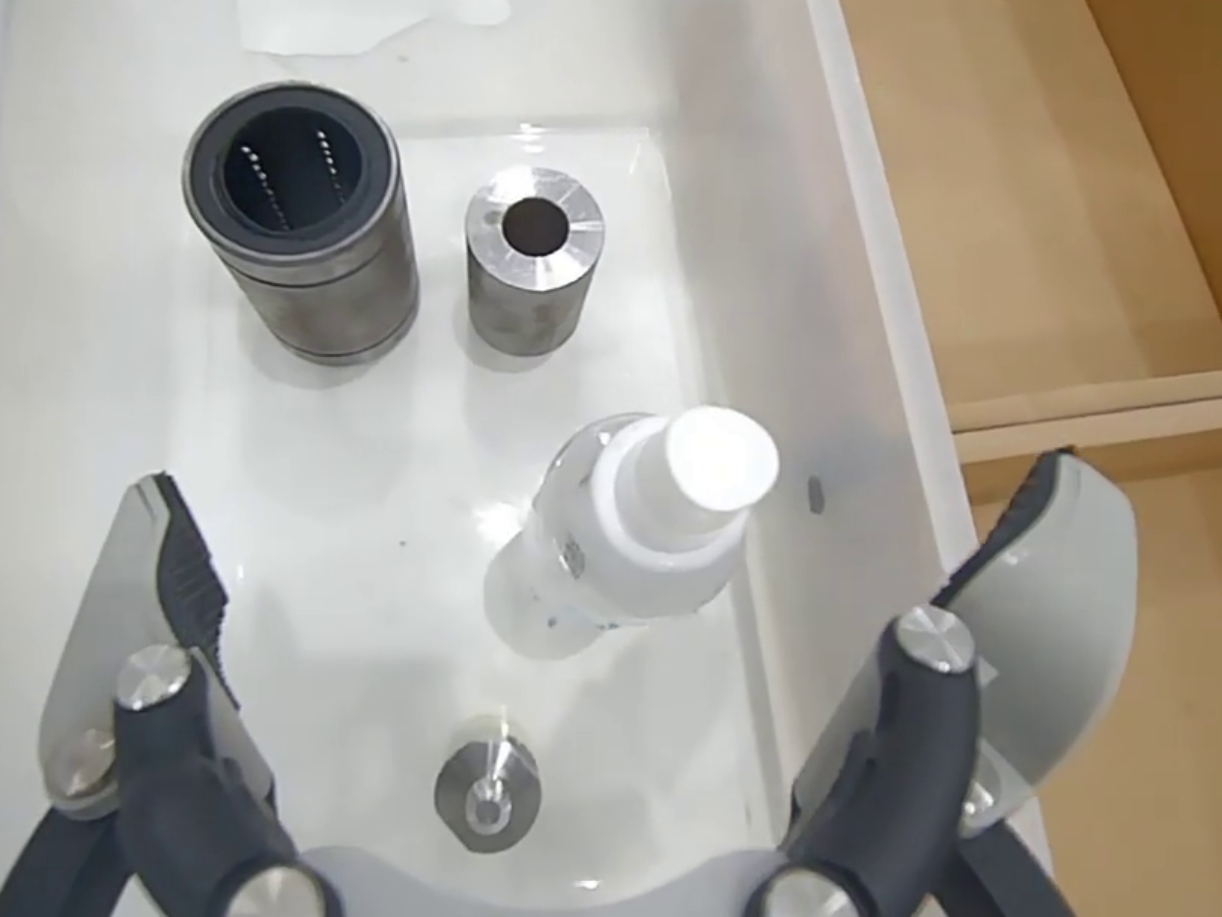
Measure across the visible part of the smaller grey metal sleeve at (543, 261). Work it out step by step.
True span: about 3.5 cm
Edge pixels: (465, 261), (598, 261)
Span in the image = 598 - 465 = 133 px
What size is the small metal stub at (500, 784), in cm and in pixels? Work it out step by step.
True span: about 2.4 cm
Edge pixels: (450, 829), (532, 756)
Span in the image = sqrt((532 - 450)^2 + (829 - 756)^2) = 110 px
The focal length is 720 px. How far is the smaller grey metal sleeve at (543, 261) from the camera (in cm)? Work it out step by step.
Depth = focal length * true span / span in the image = 720 * 3.5 / 133 = 18.9 cm
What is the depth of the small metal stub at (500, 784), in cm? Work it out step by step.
Depth = focal length * true span / span in the image = 720 * 2.4 / 110 = 15.7 cm
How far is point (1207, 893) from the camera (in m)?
0.214
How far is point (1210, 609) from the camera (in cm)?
23.8
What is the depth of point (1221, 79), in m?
0.257
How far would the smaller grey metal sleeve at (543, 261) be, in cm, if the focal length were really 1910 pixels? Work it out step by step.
Depth = focal length * true span / span in the image = 1910 * 3.5 / 133 = 50.3 cm
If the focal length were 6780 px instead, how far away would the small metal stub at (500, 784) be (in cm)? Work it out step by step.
Depth = focal length * true span / span in the image = 6780 * 2.4 / 110 = 147.9 cm
